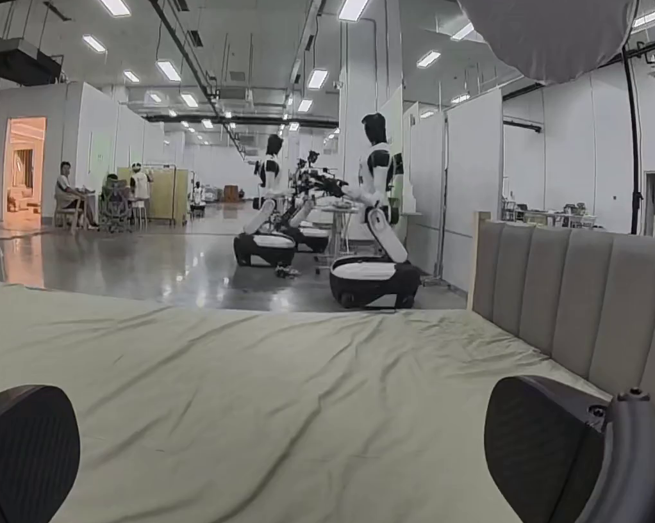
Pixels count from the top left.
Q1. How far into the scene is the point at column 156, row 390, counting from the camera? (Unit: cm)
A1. 64.7cm

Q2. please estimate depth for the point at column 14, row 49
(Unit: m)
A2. 3.994m

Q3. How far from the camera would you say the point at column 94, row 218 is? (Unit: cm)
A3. 600.2cm

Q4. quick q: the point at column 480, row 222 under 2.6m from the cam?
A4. Yes

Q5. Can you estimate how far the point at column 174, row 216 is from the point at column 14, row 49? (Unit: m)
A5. 4.777m

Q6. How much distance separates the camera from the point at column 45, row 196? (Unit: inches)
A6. 228.3in

